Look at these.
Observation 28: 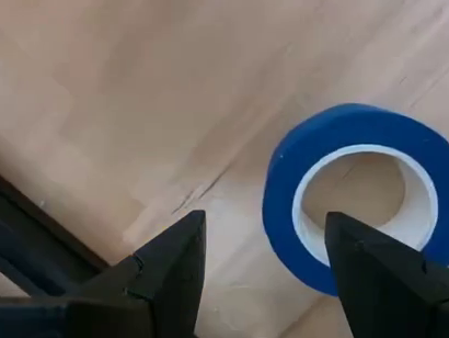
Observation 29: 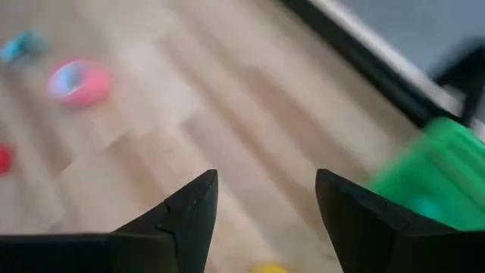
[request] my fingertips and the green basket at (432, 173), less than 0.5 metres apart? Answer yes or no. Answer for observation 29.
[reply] yes
